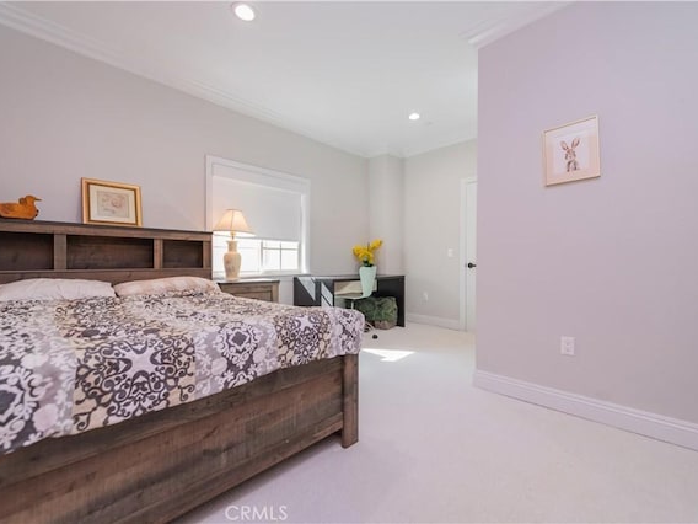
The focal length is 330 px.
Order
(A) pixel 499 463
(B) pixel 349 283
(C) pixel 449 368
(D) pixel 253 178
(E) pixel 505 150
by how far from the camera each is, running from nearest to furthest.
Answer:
(A) pixel 499 463, (E) pixel 505 150, (C) pixel 449 368, (D) pixel 253 178, (B) pixel 349 283

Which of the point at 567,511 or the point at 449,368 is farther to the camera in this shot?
the point at 449,368

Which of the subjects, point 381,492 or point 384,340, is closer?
point 381,492

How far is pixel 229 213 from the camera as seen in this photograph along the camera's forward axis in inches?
128

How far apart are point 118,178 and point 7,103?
2.43 feet

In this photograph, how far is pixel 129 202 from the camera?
9.19ft

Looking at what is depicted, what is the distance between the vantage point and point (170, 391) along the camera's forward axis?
1058 millimetres

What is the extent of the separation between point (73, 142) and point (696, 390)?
429cm

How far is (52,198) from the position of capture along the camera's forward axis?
2.50 m

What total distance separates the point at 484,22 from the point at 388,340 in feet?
10.0

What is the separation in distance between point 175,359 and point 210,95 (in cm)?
303

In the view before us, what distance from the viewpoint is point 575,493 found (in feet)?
4.26

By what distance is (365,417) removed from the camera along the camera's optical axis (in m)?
1.95

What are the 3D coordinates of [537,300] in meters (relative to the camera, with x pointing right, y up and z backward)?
(1.27, -0.26, -2.16)

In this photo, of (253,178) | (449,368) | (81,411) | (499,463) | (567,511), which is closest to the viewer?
(81,411)

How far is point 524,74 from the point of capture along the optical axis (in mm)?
2221

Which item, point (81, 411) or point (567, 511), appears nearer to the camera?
point (81, 411)

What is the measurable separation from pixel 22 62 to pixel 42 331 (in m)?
2.38

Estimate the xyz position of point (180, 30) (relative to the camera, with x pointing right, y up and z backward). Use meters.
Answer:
(-1.21, 1.67, -2.41)

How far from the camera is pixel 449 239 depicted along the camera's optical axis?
4422mm

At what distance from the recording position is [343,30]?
7.75ft

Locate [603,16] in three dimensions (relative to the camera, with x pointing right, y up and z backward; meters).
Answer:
(1.50, 1.44, -1.88)

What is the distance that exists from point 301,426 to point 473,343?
2688 millimetres
